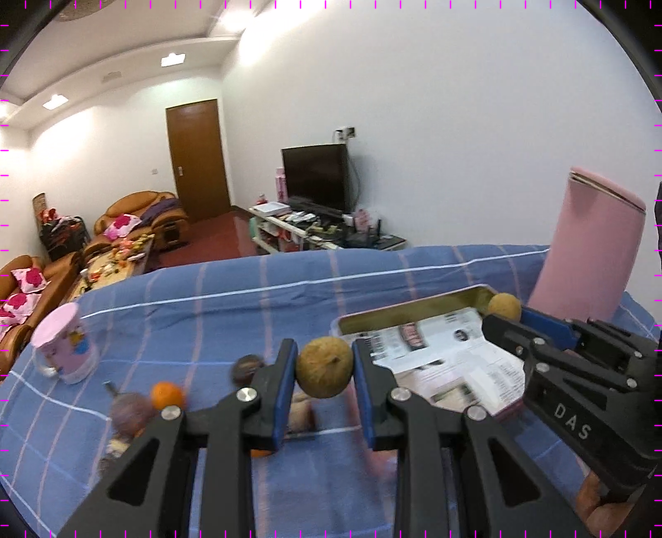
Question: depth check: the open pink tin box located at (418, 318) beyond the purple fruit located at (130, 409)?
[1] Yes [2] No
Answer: 1

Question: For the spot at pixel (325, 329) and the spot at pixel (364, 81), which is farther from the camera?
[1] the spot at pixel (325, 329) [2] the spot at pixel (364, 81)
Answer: 2

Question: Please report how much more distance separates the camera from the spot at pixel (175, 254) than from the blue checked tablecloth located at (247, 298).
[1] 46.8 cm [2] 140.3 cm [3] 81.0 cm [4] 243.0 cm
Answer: 4

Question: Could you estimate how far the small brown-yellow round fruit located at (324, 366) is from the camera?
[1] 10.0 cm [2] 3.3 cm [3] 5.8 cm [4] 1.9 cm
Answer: 1

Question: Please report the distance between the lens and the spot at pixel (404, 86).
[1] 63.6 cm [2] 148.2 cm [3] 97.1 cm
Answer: 3

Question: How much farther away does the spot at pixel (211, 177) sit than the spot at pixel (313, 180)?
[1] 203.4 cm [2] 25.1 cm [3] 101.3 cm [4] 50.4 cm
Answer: 1

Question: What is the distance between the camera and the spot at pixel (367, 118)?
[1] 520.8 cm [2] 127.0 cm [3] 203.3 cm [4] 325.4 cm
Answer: 2

